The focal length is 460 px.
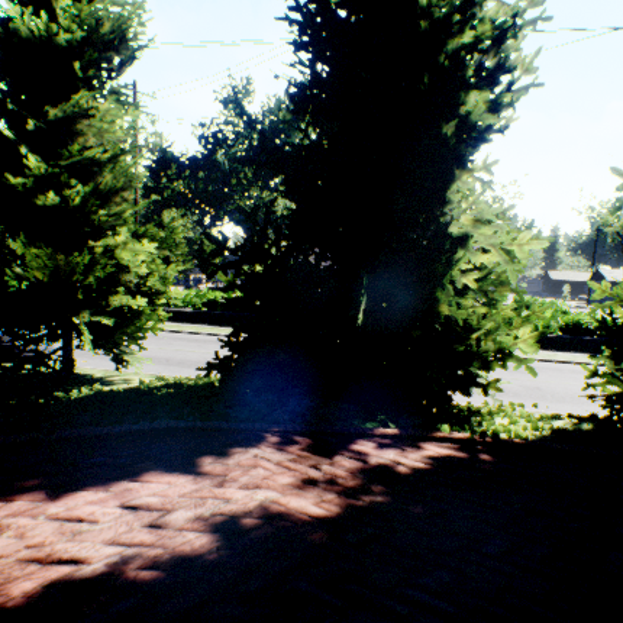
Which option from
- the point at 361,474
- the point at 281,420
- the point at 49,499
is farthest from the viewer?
the point at 281,420

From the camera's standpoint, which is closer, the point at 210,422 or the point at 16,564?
the point at 16,564

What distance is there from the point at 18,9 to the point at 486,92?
6.48m

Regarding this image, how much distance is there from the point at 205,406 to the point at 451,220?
3771 mm

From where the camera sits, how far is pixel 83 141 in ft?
28.2

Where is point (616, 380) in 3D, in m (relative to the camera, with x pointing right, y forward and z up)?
(5.12, 7.43, -1.17)

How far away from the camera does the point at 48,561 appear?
2520 mm

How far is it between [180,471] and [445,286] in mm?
3316

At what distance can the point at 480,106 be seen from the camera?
552 cm

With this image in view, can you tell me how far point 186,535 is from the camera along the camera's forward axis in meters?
2.79

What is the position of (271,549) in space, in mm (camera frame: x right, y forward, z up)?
(-232, 2661, -1411)

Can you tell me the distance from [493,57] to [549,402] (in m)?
9.85

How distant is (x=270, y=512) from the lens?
3.09 meters

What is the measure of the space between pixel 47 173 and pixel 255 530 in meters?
7.12

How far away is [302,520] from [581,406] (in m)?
12.2

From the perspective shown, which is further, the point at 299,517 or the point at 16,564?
the point at 299,517

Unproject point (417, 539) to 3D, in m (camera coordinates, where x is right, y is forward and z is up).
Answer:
(0.71, 2.96, -1.53)

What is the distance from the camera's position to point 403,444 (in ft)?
15.9

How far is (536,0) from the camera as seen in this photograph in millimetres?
6217

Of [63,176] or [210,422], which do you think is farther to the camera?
[63,176]

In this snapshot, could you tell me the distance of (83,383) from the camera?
8163mm

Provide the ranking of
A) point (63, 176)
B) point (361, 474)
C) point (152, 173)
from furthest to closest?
point (152, 173), point (63, 176), point (361, 474)

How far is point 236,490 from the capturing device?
3394mm
